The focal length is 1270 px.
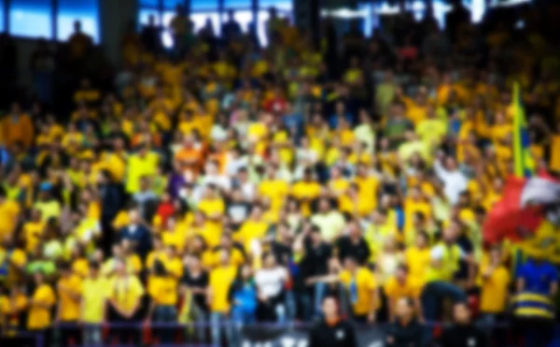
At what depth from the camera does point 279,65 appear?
24250 mm

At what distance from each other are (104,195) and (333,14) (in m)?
10.1

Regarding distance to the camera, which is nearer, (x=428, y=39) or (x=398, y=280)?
(x=398, y=280)

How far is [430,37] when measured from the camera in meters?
24.2

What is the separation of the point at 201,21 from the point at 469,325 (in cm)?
1651

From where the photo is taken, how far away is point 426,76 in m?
22.7

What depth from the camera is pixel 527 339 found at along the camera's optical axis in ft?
45.5

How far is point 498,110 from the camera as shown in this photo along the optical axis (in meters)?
20.9

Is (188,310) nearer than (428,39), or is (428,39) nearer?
(188,310)

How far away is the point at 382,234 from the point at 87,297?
169 inches

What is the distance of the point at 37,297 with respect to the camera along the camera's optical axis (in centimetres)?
1775

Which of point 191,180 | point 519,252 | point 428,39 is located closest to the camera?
point 519,252

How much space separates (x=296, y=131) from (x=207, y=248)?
3515 millimetres

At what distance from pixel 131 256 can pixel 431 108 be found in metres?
5.82

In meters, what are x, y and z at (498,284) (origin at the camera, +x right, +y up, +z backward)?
(2.92, -1.48, -16.88)

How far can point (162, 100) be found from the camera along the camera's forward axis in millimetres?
22969

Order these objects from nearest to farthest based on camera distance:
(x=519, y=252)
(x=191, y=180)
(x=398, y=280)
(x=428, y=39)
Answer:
(x=519, y=252), (x=398, y=280), (x=191, y=180), (x=428, y=39)

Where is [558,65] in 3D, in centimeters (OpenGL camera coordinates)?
(494, 190, -2242)

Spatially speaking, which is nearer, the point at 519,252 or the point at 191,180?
the point at 519,252

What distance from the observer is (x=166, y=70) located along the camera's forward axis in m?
24.3

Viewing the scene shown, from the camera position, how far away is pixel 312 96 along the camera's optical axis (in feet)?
73.8

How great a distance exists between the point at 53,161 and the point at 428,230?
681 cm

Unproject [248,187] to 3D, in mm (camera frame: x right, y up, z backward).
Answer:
(-489, -219, -19781)
